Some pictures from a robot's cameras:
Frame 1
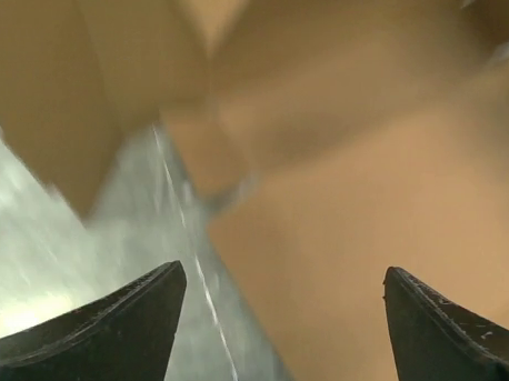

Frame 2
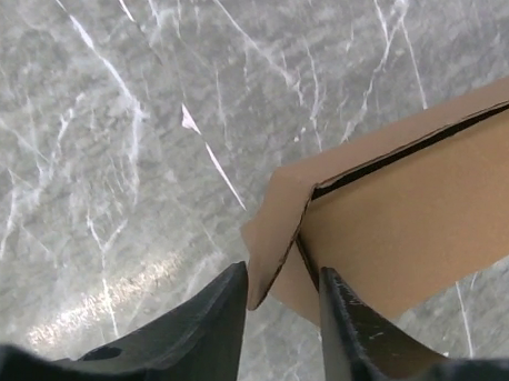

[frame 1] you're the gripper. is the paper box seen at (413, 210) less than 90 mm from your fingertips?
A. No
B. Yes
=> A
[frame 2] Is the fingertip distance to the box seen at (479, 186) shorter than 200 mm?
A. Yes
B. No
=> A
